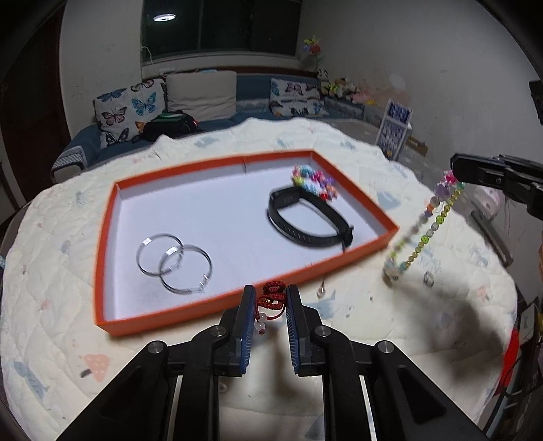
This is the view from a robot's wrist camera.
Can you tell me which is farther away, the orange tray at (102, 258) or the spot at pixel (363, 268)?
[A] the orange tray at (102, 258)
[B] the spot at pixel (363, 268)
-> [B] the spot at pixel (363, 268)
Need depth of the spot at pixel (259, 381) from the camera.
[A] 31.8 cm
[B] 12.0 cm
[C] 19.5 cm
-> [B] 12.0 cm
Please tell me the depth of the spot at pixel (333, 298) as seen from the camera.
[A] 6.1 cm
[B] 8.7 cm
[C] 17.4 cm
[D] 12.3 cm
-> [C] 17.4 cm
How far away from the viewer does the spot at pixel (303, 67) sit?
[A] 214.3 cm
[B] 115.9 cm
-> [A] 214.3 cm
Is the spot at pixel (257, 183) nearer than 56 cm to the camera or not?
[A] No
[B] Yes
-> [B] Yes
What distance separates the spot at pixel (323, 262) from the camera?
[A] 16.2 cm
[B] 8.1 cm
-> [A] 16.2 cm
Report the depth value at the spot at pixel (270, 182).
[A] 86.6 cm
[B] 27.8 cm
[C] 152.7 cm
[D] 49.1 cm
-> [B] 27.8 cm
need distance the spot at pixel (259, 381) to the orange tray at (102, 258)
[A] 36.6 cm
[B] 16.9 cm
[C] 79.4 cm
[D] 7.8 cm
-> [B] 16.9 cm
